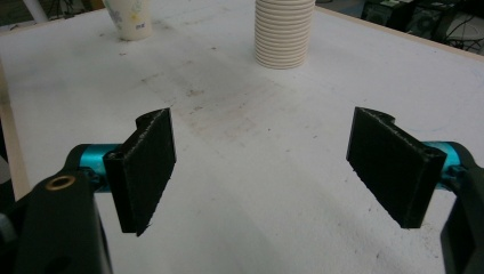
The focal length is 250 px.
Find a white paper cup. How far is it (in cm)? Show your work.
Location: (134, 22)
Endpoints: (112, 19), (150, 19)
Span in pixels = 150 - 112 = 38 px
Real span ≈ 5.6 cm
Depth = focal length * real span / span in pixels = 250 * 5.6 / 38 = 36.8 cm
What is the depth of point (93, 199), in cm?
6.1
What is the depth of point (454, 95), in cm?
27.7
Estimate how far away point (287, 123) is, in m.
0.250
